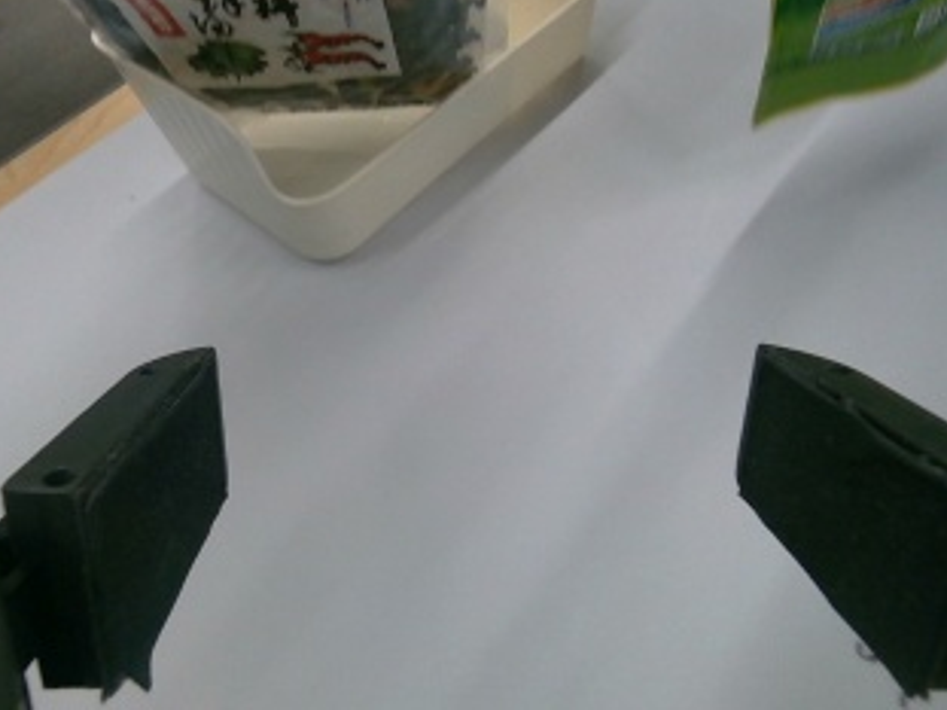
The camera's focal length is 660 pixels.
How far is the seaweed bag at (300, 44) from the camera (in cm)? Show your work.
Real span: about 16.6 cm
Opposite edges: (114, 44), (500, 44)
Span in pixels = 500 - 114 = 386 px
Distance = focal length * real span / span in pixels = 660 * 16.6 / 386 = 28.4 cm
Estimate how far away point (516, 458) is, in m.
0.254
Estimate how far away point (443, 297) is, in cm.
30.1
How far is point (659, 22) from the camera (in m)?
0.389
